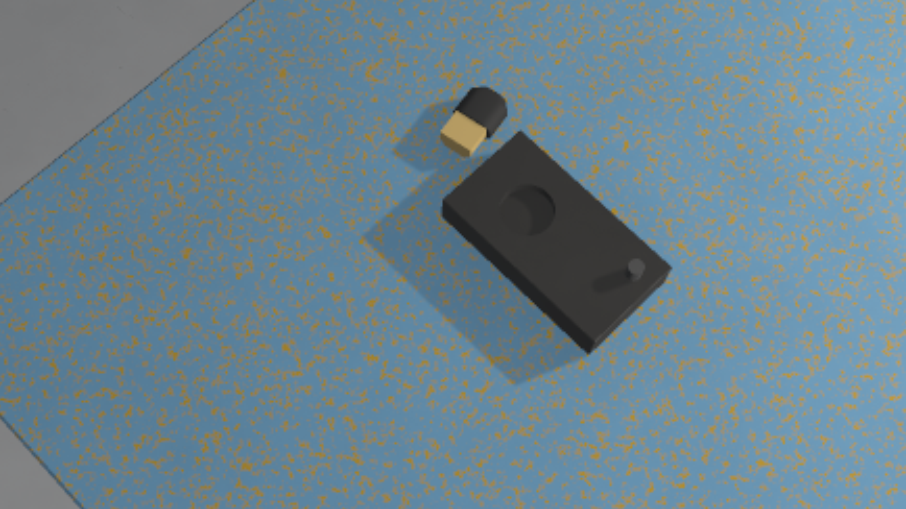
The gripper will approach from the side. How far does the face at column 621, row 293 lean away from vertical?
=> 90°
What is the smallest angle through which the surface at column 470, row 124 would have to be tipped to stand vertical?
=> 84°
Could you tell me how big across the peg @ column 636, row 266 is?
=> 0.009m
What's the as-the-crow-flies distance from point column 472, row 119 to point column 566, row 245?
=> 0.096m
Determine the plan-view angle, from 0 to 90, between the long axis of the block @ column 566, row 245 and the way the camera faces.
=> 49°
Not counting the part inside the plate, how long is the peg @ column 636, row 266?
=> 0.011m
